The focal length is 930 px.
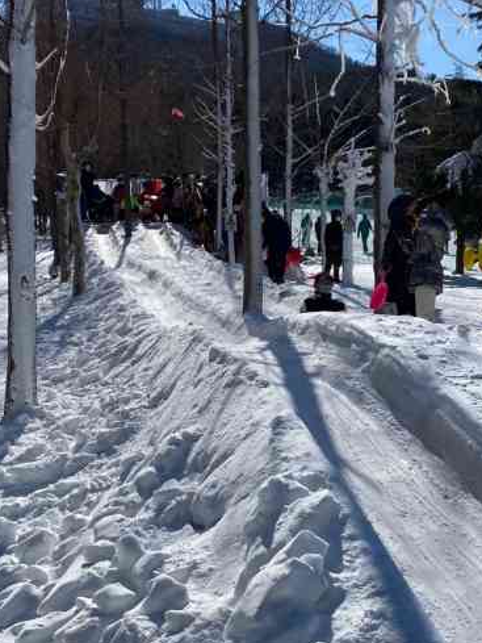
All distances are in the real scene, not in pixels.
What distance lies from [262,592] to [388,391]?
9.38 feet

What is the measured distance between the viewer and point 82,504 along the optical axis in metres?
6.06

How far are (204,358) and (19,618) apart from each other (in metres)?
3.30

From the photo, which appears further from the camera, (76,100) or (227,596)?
(76,100)

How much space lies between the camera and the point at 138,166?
58830mm

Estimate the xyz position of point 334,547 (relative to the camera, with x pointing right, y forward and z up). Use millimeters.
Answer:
(399, 3929, -965)

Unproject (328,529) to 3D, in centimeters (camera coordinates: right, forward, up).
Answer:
(39, 405, -91)

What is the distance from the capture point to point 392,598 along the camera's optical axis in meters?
3.57

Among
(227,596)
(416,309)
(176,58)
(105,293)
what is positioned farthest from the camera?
(176,58)

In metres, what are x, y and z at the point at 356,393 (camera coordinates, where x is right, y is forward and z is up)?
(0.79, 6.33, -0.49)

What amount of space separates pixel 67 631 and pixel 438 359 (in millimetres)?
3282

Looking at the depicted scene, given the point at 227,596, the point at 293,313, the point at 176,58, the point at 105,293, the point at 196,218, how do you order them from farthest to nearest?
the point at 176,58 > the point at 196,218 > the point at 105,293 > the point at 293,313 > the point at 227,596

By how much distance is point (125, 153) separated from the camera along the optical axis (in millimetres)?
29355

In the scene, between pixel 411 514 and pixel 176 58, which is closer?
pixel 411 514

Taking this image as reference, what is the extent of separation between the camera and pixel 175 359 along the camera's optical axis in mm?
8440

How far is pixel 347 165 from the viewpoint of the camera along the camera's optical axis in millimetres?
23266

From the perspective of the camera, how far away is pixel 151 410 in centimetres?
752

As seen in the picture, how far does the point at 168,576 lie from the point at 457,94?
30.3 m

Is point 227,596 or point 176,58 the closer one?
point 227,596

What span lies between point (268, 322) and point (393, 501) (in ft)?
18.4

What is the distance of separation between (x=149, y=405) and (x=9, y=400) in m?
1.95

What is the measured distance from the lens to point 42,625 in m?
4.34

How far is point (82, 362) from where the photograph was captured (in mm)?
11347
